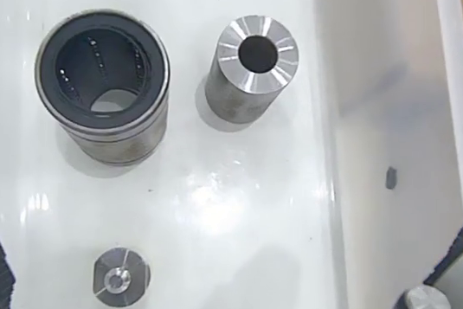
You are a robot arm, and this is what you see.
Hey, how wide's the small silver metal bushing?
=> 0.025 meters
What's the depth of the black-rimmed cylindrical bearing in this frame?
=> 0.221 meters
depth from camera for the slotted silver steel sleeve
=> 0.188 meters
